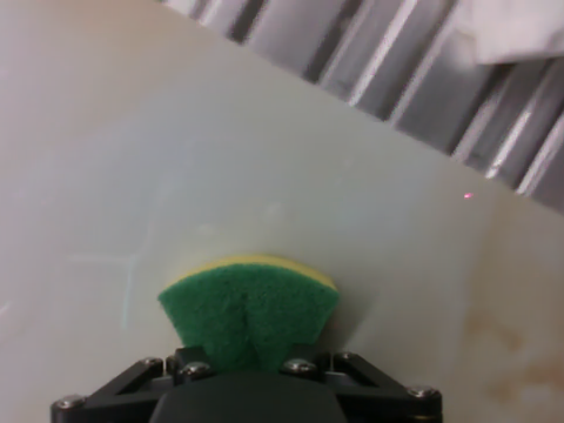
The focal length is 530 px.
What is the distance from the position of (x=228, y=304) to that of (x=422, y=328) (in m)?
0.138

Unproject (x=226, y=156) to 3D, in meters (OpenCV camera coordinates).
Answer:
(-0.027, -0.026, 0.254)

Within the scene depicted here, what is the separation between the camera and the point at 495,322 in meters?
0.285

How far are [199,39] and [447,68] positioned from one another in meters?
0.122

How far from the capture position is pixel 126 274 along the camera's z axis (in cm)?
25.3

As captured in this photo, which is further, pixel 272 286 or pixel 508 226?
pixel 508 226

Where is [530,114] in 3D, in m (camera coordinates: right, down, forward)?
(0.126, -0.049, 0.277)

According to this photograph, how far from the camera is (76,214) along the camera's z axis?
0.807 ft

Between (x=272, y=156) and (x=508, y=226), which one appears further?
(x=508, y=226)

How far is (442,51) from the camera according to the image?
0.266 metres

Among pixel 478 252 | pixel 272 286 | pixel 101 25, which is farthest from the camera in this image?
pixel 478 252

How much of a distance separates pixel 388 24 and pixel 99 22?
0.136m

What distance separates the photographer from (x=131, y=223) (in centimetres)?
25.0

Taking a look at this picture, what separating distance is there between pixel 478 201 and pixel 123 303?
185 millimetres

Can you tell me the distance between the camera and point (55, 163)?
24.2cm

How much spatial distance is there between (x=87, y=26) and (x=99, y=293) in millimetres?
124

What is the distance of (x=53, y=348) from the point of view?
25.1 cm

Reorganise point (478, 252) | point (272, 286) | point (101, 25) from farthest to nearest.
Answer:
point (478, 252)
point (101, 25)
point (272, 286)

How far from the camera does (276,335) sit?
0.580 ft

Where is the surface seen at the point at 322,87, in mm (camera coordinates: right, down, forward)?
(20, -60, 259)

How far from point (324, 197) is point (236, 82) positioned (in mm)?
70

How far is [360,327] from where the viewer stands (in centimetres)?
27.4

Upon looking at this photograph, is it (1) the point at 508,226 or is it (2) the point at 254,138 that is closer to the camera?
(2) the point at 254,138
